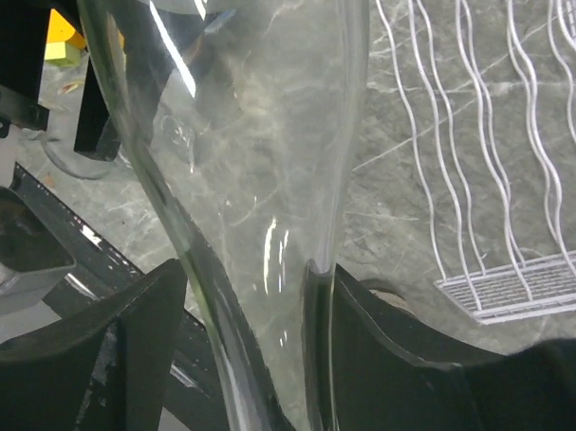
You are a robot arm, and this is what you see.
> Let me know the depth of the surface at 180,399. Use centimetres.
51.5
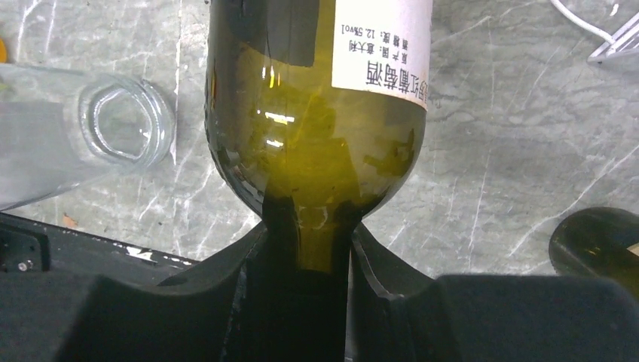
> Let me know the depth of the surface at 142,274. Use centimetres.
36.1
